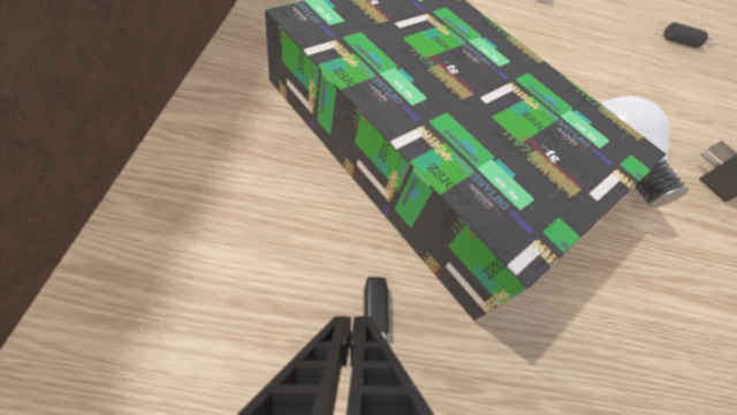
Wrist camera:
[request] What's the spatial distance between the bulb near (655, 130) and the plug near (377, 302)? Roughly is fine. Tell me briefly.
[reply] The distance is about 23 centimeters.
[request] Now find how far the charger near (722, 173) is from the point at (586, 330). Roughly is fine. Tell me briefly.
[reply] Around 21 centimeters.
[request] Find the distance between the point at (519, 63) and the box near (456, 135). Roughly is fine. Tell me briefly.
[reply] roughly 10 centimeters
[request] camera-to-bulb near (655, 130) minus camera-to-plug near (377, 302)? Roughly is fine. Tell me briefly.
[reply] My estimate is 6 centimeters.
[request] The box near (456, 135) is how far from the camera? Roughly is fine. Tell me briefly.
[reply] Estimated at 20 centimeters.
